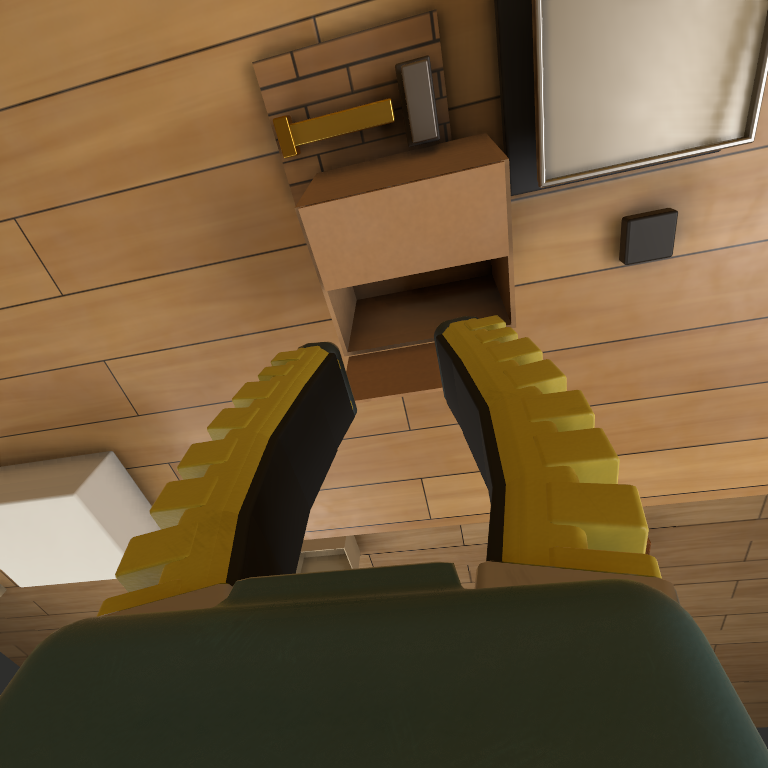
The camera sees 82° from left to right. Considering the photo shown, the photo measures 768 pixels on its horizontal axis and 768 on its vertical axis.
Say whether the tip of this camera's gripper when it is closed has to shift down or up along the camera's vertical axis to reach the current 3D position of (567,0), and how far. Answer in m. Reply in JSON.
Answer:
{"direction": "up", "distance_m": 0.261}

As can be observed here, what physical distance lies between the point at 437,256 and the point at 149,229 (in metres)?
0.327

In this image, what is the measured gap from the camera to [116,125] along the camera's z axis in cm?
42.0

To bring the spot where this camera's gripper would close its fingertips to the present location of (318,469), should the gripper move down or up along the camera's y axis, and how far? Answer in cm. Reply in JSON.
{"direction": "down", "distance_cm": 2.6}

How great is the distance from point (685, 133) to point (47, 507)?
0.815 metres

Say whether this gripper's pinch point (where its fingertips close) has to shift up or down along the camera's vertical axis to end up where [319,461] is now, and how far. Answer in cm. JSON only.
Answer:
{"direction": "down", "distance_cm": 2.4}

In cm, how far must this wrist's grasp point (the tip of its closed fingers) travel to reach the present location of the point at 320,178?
32.1

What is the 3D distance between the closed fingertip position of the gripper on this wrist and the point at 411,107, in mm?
319

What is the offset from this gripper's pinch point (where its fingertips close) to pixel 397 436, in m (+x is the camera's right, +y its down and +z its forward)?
(0.016, 0.075, 0.465)

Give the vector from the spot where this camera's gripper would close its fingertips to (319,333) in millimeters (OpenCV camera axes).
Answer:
(-81, -59, 387)

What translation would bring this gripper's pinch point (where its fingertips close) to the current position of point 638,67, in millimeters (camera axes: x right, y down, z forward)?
(182, -228, 177)

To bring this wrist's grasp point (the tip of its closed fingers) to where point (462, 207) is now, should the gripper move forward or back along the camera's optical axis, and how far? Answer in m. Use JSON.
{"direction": "forward", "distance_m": 0.183}

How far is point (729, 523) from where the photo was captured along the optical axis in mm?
1807

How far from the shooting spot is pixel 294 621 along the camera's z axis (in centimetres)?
4.9

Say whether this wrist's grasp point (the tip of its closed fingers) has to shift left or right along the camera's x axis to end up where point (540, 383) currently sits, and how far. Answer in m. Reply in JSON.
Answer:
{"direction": "right", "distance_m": 0.031}

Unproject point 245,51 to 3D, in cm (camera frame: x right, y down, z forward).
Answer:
(-12.2, -29.2, 38.3)

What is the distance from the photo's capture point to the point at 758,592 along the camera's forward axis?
80.21 inches

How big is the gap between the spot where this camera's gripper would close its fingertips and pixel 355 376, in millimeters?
249

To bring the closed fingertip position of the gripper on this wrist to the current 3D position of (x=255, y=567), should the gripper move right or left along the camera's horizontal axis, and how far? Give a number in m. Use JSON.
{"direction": "left", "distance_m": 0.026}

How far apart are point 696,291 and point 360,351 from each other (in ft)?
1.226
